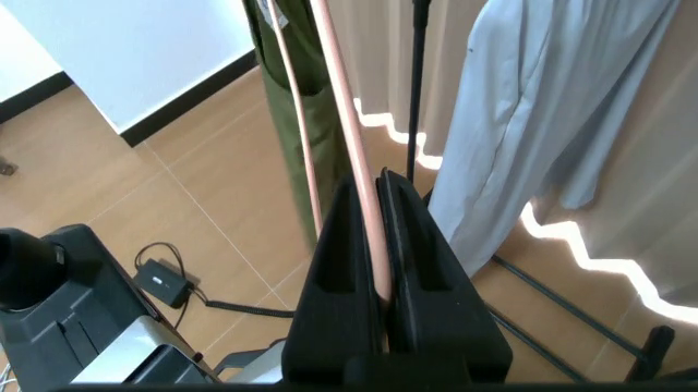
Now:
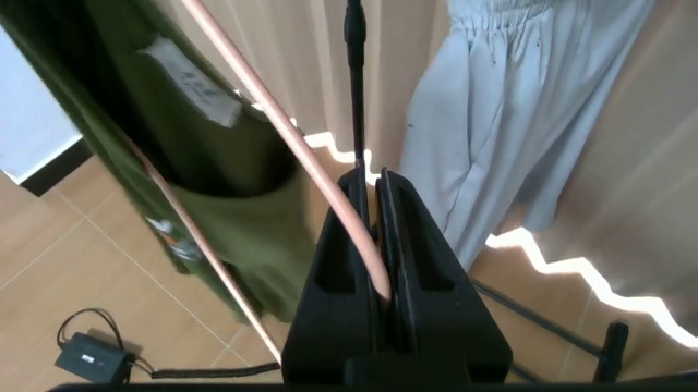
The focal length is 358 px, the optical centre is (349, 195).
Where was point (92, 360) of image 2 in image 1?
[160, 282]
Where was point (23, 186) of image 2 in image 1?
[122, 137]
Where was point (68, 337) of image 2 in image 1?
[143, 261]
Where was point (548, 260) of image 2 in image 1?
[591, 256]
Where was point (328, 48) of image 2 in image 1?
[398, 26]
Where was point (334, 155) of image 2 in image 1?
[391, 134]
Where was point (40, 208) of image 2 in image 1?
[132, 157]
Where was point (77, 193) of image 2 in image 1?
[163, 147]
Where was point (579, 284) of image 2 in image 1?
[624, 284]
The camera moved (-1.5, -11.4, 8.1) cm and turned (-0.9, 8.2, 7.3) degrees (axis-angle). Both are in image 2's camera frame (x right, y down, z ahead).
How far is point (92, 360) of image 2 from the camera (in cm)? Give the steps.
Same point in image 1: (160, 282)
Lens distortion: small
Without the rotation = (160, 282) rotated by (0.9, -8.2, -7.3) degrees = (104, 312)
Parallax in y = 312 - 360 = -48 px
Pixels from centre = 312 - 195 = 117 px
Depth = (focal length * move down - pixels from centre * move ahead) / parallax = (358 * (-11.4) - 117 * 8.1) / (-48) = (-4081.2 - 947.7) / (-48) = -5028.9 / (-48) = 104.8 cm
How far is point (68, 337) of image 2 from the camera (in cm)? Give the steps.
Same point in image 1: (143, 261)
Lens distortion: small
Without the rotation = (143, 261) rotated by (0.9, -8.2, -7.3) degrees = (80, 293)
Parallax in y = 293 - 337 = -44 px
Pixels from centre = 293 - 195 = 98 px
Depth = (focal length * move down - pixels from centre * move ahead) / parallax = (358 * (-11.4) - 98 * 8.1) / (-44) = (-4081.2 - 793.8) / (-44) = -4875 / (-44) = 110.8 cm
